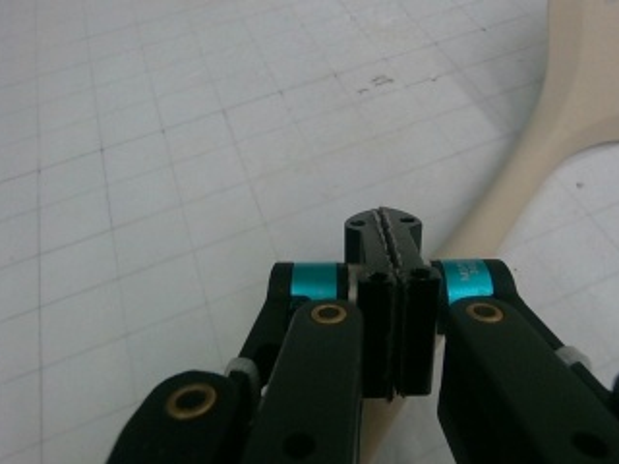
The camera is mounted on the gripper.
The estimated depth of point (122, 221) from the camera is 5.7 in.
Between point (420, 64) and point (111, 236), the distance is 5.3 in.
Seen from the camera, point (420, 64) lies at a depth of 6.7 in.
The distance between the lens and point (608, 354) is 4.1 in.
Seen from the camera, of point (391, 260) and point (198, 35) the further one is point (198, 35).
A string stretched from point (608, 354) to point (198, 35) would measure 7.9 in.
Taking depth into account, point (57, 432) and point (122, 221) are 2.5 in apart.
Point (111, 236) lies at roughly 5.6 in from the camera.
